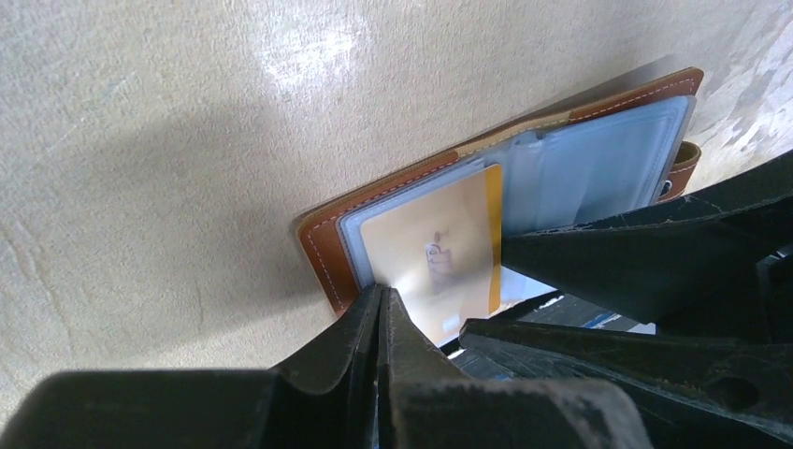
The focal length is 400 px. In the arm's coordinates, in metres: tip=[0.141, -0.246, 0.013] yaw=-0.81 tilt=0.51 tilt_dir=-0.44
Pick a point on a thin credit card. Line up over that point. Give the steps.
Thin credit card: at (430, 238)
Spot straight below the gripper: (371, 279)
Offset right in the image ≈ 0.020 m
Offset up in the image ≈ 0.020 m
Image right, in the arm's axes = (cos(yaw), sin(yaw)) = (cos(-0.81), sin(-0.81)) = (0.689, -0.724)
Image up, in the arm's axes = (-sin(yaw), cos(yaw)) = (0.724, 0.689)
Move = offset right × image right + offset up × image up = 0.020 × (0.689, -0.724) + 0.020 × (0.724, 0.689) = (0.028, -0.001) m
Goal = tip + move = (0.141, -0.246) + (0.028, -0.001) = (0.169, -0.247) m
Length of the move = √(0.028² + (-0.001)²) = 0.028 m
Lined up already (within 0.02 m)? 0.028 ≥ 0.02, so no
